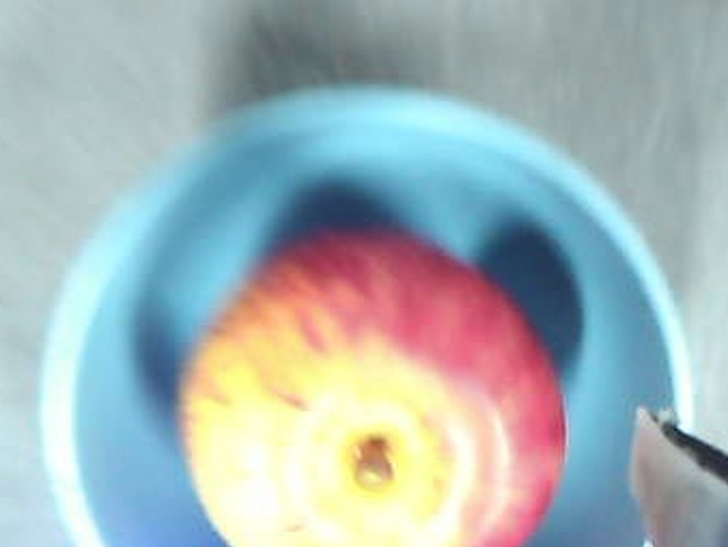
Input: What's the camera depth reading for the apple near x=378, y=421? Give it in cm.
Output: Somewhere near 18.1 cm.
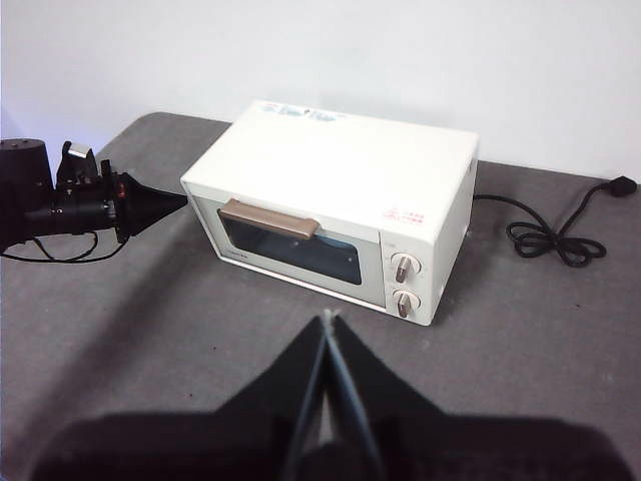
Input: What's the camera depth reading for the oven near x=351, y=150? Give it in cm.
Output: Somewhere near 61.9 cm.
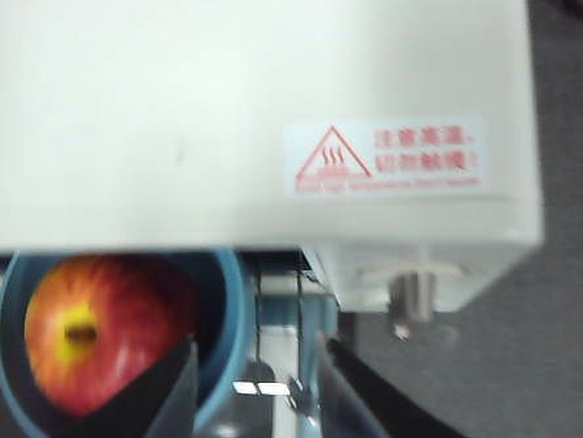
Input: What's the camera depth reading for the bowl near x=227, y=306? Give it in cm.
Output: Somewhere near 25.1 cm.
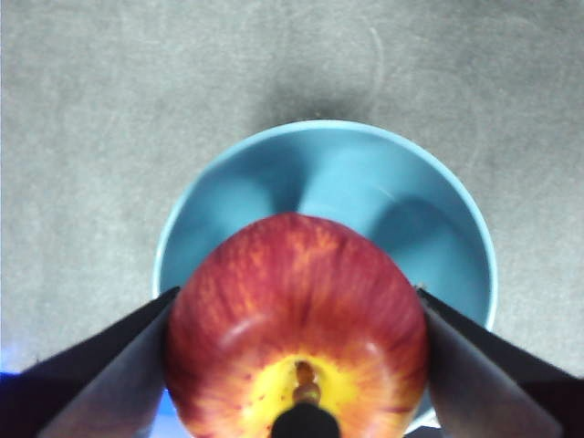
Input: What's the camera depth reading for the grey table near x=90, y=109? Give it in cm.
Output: Somewhere near 19.9 cm.
